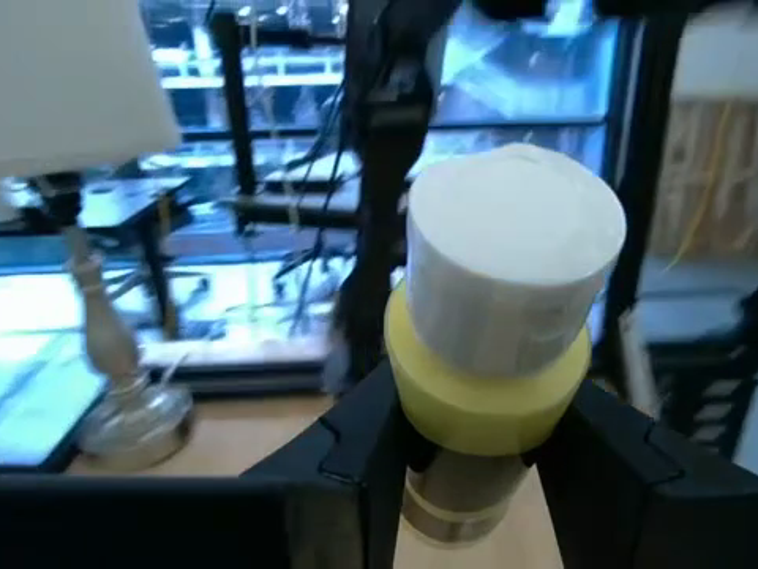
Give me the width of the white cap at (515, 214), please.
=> 2.4 centimetres
